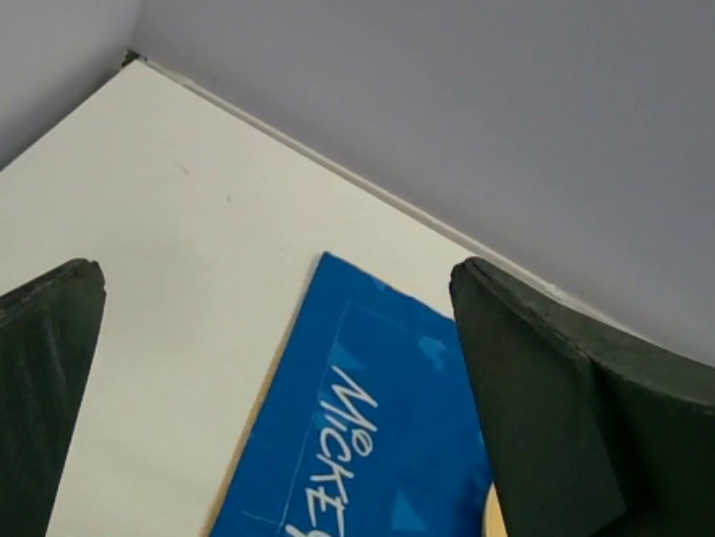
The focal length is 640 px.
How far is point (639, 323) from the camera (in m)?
0.813
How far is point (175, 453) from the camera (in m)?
0.446
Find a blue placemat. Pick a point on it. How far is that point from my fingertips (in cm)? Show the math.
Where the fingertips would meet: pixel (278, 271), depth ≈ 14.9 cm
Blue placemat: pixel (360, 481), depth ≈ 48.8 cm
Forward = object depth - fingertip depth = 48.8 - 14.9 = 33.9 cm
Right of the fingertips ≈ 5.0 cm
Down from the fingertips ≈ 19.9 cm
Distance = √(forward² + right² + down²) = √(33.9² + 5.0² + 19.9²) = 39.6 cm
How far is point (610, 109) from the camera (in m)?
0.670
